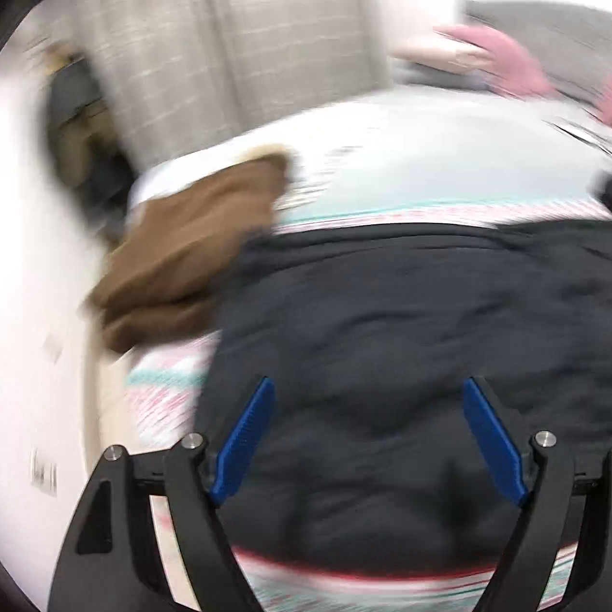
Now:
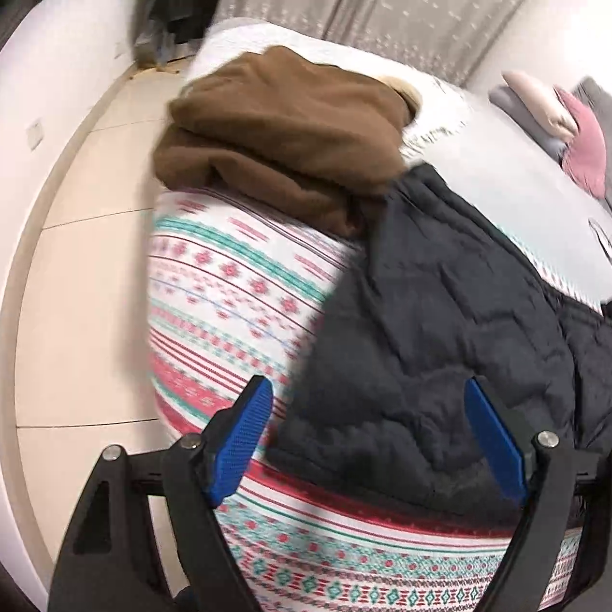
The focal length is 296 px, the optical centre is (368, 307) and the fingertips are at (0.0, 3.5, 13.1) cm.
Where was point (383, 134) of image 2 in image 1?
[233, 217]
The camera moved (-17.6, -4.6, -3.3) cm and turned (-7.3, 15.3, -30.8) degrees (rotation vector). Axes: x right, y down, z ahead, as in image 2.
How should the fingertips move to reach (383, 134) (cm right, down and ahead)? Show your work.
Same point in image 1: (233, 217)
Lens distortion: too large to triangulate
Depth by eye ≈ 27.2 cm
Right of the camera ≈ 1.6 cm
Down from the camera ≈ -18.2 cm
Offset = (right, down, depth) - fingertips = (1.6, -18.2, 27.2) - (0.0, 3.5, 13.1) = (1.6, -21.7, 14.1) cm
Would closing now pinch that exact spot? no
